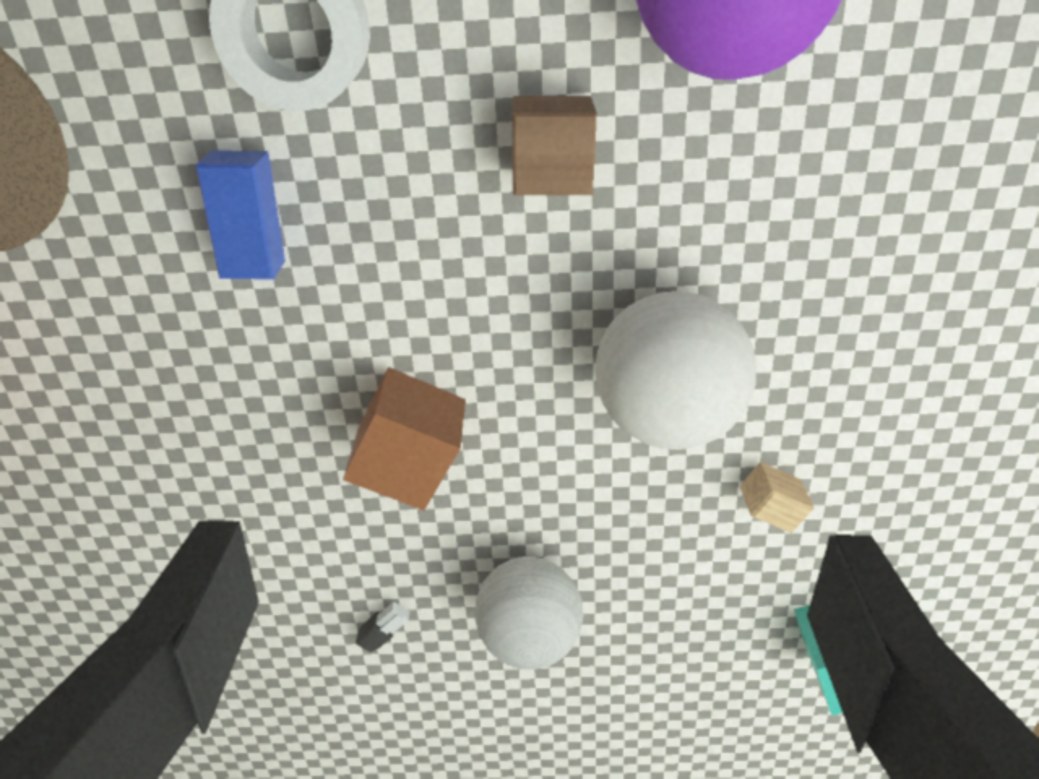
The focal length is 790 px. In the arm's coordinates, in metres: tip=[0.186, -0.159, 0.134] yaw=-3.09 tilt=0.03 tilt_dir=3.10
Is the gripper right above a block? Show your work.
Block: at (554, 145)
Going straight down, the gripper lands at: (523, 166)
Gap right in the image: about 0.010 m
Gap up in the image: about 0.007 m
Image right, in the arm's axes = (cos(yaw), sin(yaw)) = (cos(-3.09), sin(-3.09)) = (-0.999, -0.052)
Image up, in the arm's axes = (-sin(yaw), cos(yaw)) = (0.052, -0.999)
Move = gap right * image right + gap up * image up = 0.010 * (-0.999, -0.052) + 0.007 * (0.052, -0.999) = (-0.010, -0.008) m
New position = tip + move = (0.186, -0.159) + (-0.010, -0.008) = (0.176, -0.167) m
Length of the move = sqrt((-0.010)^2 + (-0.008)^2) = 0.013 m
Lined up (within 0.02 m)? 0.013 < 0.02, so yes
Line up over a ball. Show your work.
Ball: at (676, 370)
Going straight down, the gripper lands at: (523, 166)
Gap right in the image: about 0.058 m
Gap up in the image: about -0.068 m
Image right, in the arm's axes = (cos(yaw), sin(yaw)) = (cos(-3.09), sin(-3.09)) = (-0.999, -0.052)
Image up, in the arm's axes = (-sin(yaw), cos(yaw)) = (0.052, -0.999)
Move = gap right * image right + gap up * image up = 0.058 * (-0.999, -0.052) + (-0.068) * (0.052, -0.999) = (-0.061, 0.065) m
New position = tip + move = (0.186, -0.159) + (-0.061, 0.065) = (0.125, -0.094) m
Length of the move = sqrt((-0.061)^2 + 0.065^2) = 0.089 m
Lined up before the move (within 0.02 m)? 0.089 >= 0.02, so no
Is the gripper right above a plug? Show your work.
Plug: at (382, 627)
Going straight down, the gripper lands at: (523, 166)
Gap right in the image: about -0.078 m
Gap up in the image: about -0.265 m
Image right, in the arm's axes = (cos(yaw), sin(yaw)) = (cos(-3.09), sin(-3.09)) = (-0.999, -0.052)
Image up, in the arm's axes = (-sin(yaw), cos(yaw)) = (0.052, -0.999)
Move = gap right * image right + gap up * image up = -0.078 * (-0.999, -0.052) + (-0.265) * (0.052, -0.999) = (0.064, 0.269) m
New position = tip + move = (0.186, -0.159) + (0.064, 0.269) = (0.250, 0.110) m
Length of the move = sqrt(0.064^2 + 0.269^2) = 0.277 m
Lined up (within 0.02 m)? 0.277 >= 0.02, so no
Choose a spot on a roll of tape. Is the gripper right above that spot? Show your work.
Roll of tape: at (280, 78)
Going straight down, the gripper lands at: (523, 166)
Gap right in the image: about -0.088 m
Gap up in the image: about 0.028 m
Image right, in the arm's axes = (cos(yaw), sin(yaw)) = (cos(-3.09), sin(-3.09)) = (-0.999, -0.052)
Image up, in the arm's axes = (-sin(yaw), cos(yaw)) = (0.052, -0.999)
Move = gap right * image right + gap up * image up = -0.088 * (-0.999, -0.052) + 0.028 * (0.052, -0.999) = (0.089, -0.023) m
New position = tip + move = (0.186, -0.159) + (0.089, -0.023) = (0.275, -0.182) m
Length of the move = sqrt(0.089^2 + (-0.023)^2) = 0.092 m
Lined up (within 0.02 m)? 0.092 >= 0.02, so no
